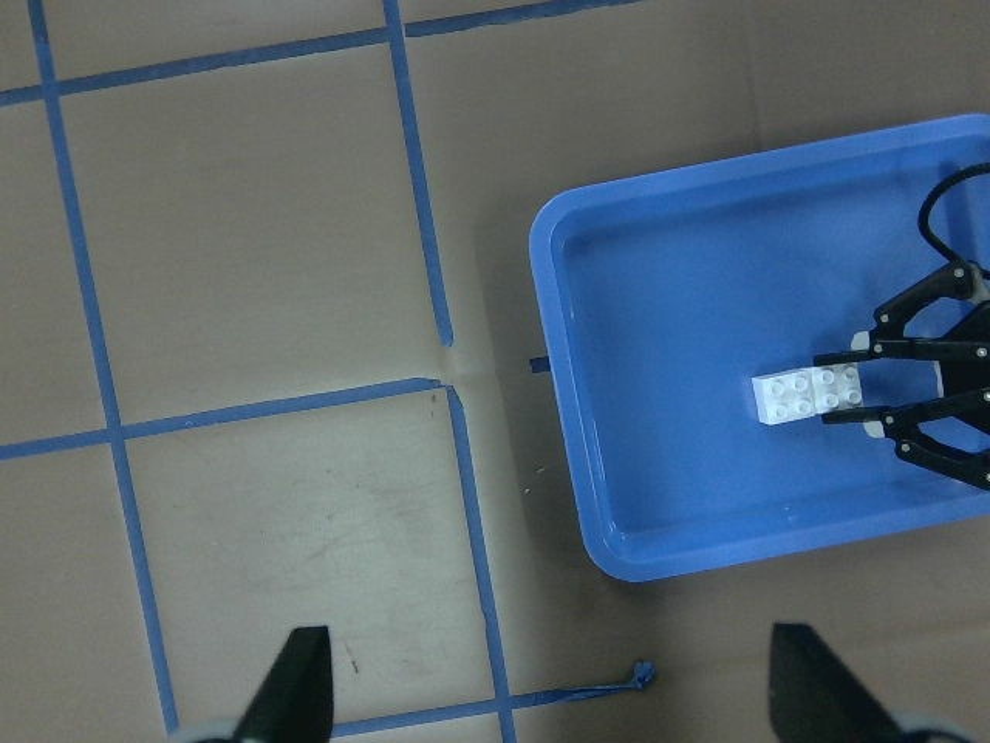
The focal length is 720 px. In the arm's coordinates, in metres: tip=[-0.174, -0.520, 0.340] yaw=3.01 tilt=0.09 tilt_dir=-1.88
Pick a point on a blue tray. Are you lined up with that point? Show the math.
Blue tray: at (689, 282)
Where the gripper would land: (513, 443)
Gap right in the image ≈ 0.126 m
Gap up in the image ≈ 0.110 m
Image right, in the arm's axes = (cos(yaw), sin(yaw)) = (cos(3.01), sin(3.01)) = (-0.991, 0.131)
Image up, in the arm's axes = (-sin(yaw), cos(yaw)) = (-0.131, -0.991)
Move = gap right * image right + gap up * image up = 0.126 * (-0.991, 0.131) + 0.110 * (-0.131, -0.991) = (-0.139, -0.093) m
Target = tip + move = (-0.174, -0.520) + (-0.139, -0.093) = (-0.313, -0.613) m
Length of the move = sqrt((-0.139)^2 + (-0.093)^2) = 0.167 m
Lined up (within 0.02 m)? 0.167 >= 0.02, so no
